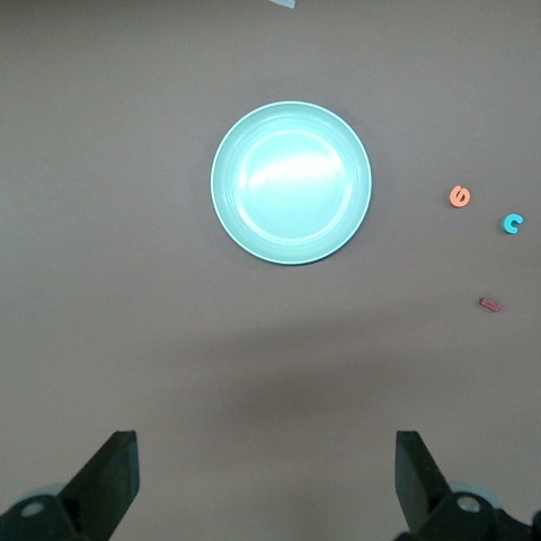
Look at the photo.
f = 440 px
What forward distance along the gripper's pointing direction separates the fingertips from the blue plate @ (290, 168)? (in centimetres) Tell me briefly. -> 40.3cm.
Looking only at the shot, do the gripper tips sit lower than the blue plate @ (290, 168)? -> Yes.
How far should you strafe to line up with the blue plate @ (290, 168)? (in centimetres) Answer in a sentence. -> I'd say 0.3cm to the right.
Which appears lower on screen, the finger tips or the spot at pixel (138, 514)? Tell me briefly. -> The spot at pixel (138, 514) is lower in the picture.
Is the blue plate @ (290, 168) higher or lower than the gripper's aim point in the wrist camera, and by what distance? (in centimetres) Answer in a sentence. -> I'd say 16.2cm up.
